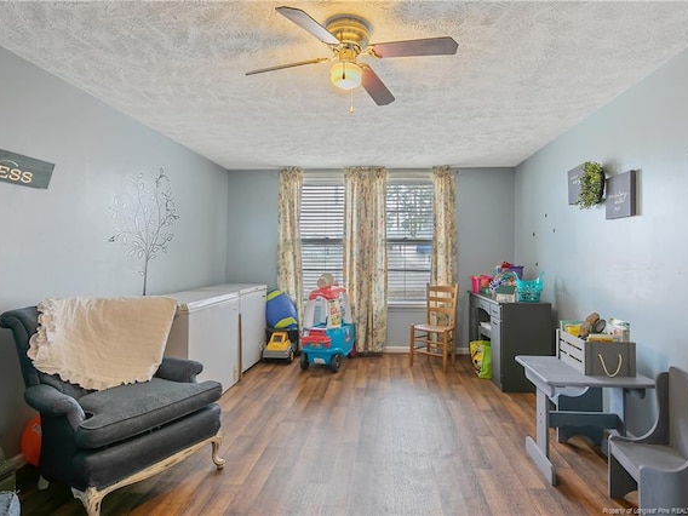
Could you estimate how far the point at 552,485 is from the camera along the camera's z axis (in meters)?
2.36

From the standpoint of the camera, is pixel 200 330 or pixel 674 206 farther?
pixel 200 330

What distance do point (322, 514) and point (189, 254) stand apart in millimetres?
3248

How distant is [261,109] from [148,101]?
33.1 inches

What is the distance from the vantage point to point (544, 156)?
4.36 metres

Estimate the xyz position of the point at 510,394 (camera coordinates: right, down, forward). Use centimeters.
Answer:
(162, 132, 395)

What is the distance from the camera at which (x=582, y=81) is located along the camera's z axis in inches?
106

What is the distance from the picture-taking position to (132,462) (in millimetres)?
2060

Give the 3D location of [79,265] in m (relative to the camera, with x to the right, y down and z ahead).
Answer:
(-1.91, 0.06, 2.95)

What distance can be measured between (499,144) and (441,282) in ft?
6.27

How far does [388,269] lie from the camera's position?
5533 mm

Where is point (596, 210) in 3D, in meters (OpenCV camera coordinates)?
(2.03, -0.38, 3.27)

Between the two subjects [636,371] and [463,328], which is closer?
[636,371]

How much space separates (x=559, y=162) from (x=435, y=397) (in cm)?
258

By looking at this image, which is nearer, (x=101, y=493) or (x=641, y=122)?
(x=101, y=493)

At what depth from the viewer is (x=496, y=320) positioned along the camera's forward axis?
13.7ft

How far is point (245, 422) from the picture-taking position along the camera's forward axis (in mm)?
3284

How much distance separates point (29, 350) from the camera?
219 centimetres

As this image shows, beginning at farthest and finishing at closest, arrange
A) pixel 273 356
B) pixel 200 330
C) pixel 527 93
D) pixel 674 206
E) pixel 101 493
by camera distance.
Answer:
pixel 273 356
pixel 200 330
pixel 527 93
pixel 674 206
pixel 101 493

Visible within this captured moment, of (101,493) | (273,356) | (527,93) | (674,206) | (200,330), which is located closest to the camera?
(101,493)

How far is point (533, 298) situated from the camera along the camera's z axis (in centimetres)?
408

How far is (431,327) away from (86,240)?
362cm

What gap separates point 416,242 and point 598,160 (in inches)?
103
